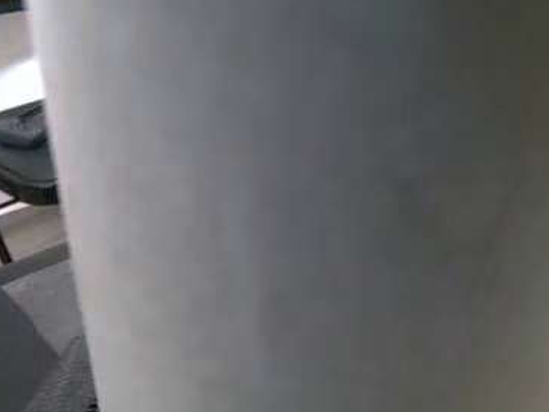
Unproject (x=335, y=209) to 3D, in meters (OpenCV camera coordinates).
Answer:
(0.004, 0.000, 0.045)

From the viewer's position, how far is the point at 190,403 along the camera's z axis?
0.052 meters

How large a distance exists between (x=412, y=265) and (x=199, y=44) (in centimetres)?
2.2

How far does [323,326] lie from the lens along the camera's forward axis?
0.048 m

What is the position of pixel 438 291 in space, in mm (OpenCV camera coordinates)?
(12, 6, 46)

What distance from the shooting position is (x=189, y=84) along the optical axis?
0.042 meters

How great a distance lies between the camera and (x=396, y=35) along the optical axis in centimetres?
4.0

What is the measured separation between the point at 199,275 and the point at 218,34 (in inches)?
0.72

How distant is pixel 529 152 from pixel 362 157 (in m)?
0.011

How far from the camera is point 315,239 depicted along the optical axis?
46 mm

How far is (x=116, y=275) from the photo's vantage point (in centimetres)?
5.0

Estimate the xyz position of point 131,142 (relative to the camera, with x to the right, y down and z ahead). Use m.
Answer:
(-0.010, -0.005, 0.045)

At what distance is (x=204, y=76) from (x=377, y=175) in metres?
0.014

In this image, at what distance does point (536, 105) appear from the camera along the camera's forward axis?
0.136 feet

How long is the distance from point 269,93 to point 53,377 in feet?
0.146

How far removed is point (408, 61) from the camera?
0.134ft

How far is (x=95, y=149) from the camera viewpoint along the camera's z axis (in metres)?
0.047
